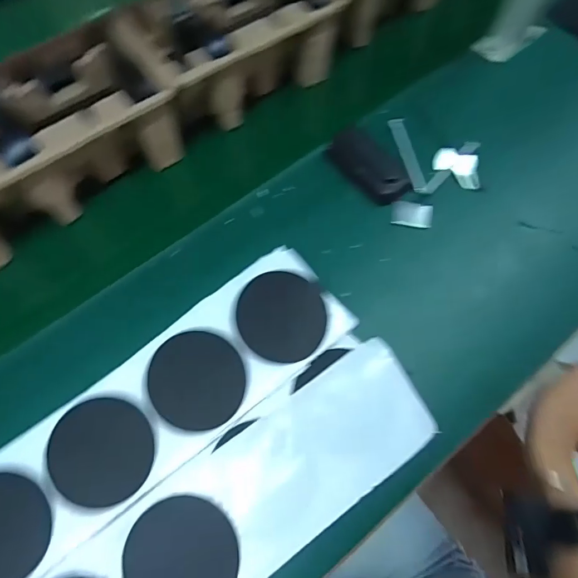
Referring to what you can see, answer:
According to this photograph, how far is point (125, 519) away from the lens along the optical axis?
0.354 m

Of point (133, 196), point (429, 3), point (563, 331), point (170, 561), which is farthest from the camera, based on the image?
point (429, 3)

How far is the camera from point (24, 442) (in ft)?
1.220

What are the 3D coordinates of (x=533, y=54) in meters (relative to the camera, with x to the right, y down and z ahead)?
(0.340, -0.326, 0.586)

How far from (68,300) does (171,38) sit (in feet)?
1.061

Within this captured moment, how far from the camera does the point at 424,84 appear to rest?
1.966 feet

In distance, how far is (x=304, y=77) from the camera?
1.822 feet

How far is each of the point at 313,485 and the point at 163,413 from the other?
15.1 cm

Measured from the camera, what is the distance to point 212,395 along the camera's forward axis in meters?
0.391

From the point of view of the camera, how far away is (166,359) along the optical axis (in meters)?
0.399

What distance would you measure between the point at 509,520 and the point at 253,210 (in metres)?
0.396

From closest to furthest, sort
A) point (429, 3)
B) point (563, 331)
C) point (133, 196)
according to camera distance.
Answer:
point (563, 331), point (133, 196), point (429, 3)

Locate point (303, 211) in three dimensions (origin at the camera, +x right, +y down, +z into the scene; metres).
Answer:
(0.017, -0.090, 0.487)

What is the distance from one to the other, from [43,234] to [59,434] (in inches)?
9.14

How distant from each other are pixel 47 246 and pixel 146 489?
0.295 m

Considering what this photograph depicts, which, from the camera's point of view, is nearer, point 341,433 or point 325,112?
point 341,433

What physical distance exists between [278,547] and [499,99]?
622mm

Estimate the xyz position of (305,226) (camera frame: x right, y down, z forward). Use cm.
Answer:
(1.9, -7.2, 48.1)

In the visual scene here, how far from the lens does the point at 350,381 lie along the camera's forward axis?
40.3cm

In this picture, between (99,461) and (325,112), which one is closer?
(99,461)

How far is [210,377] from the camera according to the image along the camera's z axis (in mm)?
396

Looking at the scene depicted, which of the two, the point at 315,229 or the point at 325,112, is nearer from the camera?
the point at 315,229

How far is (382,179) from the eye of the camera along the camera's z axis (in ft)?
1.582
